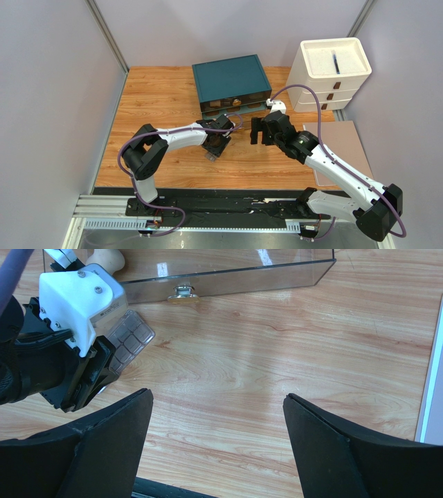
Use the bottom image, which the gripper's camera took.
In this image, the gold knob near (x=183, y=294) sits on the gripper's left.
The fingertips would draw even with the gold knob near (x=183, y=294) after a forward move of 161 millimeters.
